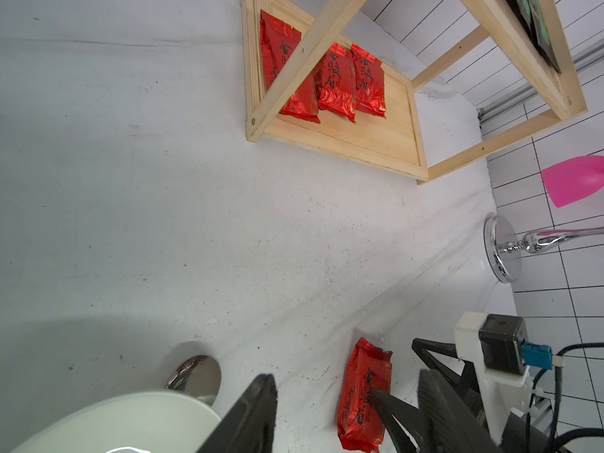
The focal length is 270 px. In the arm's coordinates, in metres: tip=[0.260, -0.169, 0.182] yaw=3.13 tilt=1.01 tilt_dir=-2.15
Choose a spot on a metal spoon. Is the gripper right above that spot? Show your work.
Metal spoon: at (195, 377)
Going straight down, the gripper lands at: (209, 353)
Offset right in the image: about -0.009 m
Offset up in the image: about -0.014 m
Image right, in the arm's axes = (cos(yaw), sin(yaw)) = (cos(3.13), sin(3.13)) = (-1.000, 0.012)
Image up, in the arm's axes = (-sin(yaw), cos(yaw)) = (-0.012, -1.000)
Move = offset right * image right + offset up * image up = -0.009 * (-1.000, 0.012) + (-0.014) * (-0.012, -1.000) = (0.009, 0.014) m
Goal = tip + move = (0.260, -0.169) + (0.009, 0.014) = (0.269, -0.155) m
Length of the move = sqrt(0.009^2 + 0.014^2) = 0.017 m
Lined up (within 0.02 m)? 0.017 < 0.02, so yes
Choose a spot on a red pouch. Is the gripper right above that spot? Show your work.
Red pouch: at (368, 369)
Going straight down, the gripper lands at: (209, 353)
Offset right in the image: about 0.160 m
Offset up in the image: about -0.023 m
Image right, in the arm's axes = (cos(yaw), sin(yaw)) = (cos(3.13), sin(3.13)) = (-1.000, 0.012)
Image up, in the arm's axes = (-sin(yaw), cos(yaw)) = (-0.012, -1.000)
Move = offset right * image right + offset up * image up = 0.160 * (-1.000, 0.012) + (-0.023) * (-0.012, -1.000) = (-0.160, 0.025) m
Goal = tip + move = (0.260, -0.169) + (-0.160, 0.025) = (0.100, -0.144) m
Length of the move = sqrt((-0.160)^2 + 0.025^2) = 0.162 m
Lined up (within 0.02 m)? 0.162 >= 0.02, so no
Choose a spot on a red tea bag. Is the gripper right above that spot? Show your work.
Red tea bag: at (371, 76)
Going straight down, the gripper lands at: (209, 353)
Offset right in the image: about 0.152 m
Offset up in the image: about 0.323 m
Image right, in the arm's axes = (cos(yaw), sin(yaw)) = (cos(3.13), sin(3.13)) = (-1.000, 0.012)
Image up, in the arm's axes = (-sin(yaw), cos(yaw)) = (-0.012, -1.000)
Move = offset right * image right + offset up * image up = 0.152 * (-1.000, 0.012) + 0.323 * (-0.012, -1.000) = (-0.156, -0.321) m
Goal = tip + move = (0.260, -0.169) + (-0.156, -0.321) = (0.104, -0.490) m
Length of the move = sqrt((-0.156)^2 + (-0.321)^2) = 0.357 m
Lined up (within 0.02 m)? 0.357 >= 0.02, so no
